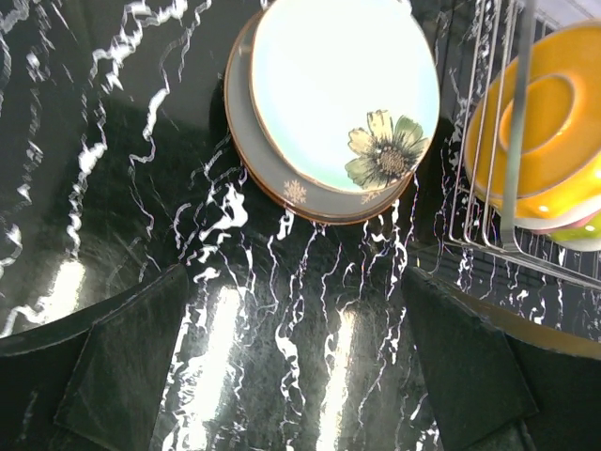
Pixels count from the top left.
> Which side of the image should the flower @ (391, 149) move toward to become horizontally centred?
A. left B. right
A
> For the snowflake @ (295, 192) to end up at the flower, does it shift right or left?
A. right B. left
A
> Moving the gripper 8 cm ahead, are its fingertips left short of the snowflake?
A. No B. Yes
B
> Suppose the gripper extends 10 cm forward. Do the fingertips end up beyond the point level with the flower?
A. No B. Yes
A
